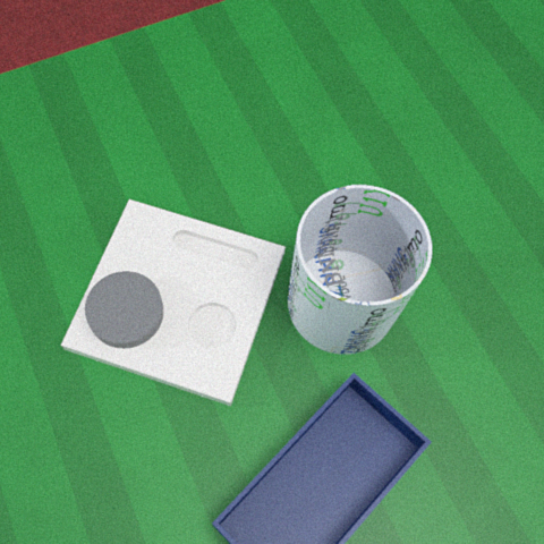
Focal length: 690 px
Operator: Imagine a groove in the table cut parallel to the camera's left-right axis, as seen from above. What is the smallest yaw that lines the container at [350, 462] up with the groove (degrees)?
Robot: around 47°
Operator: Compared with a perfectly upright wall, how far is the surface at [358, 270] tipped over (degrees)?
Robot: around 90°
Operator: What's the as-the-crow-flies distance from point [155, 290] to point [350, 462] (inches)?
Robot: around 5 in
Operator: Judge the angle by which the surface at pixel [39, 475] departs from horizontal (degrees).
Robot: around 0°
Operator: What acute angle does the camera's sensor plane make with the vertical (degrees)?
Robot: around 65°
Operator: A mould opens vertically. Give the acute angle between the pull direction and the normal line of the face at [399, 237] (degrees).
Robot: around 89°
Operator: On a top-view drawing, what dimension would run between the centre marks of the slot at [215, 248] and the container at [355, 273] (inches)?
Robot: around 3 in
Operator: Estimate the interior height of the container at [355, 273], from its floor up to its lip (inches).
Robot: around 3 in
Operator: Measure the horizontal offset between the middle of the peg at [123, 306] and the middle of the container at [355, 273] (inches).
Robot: around 5 in
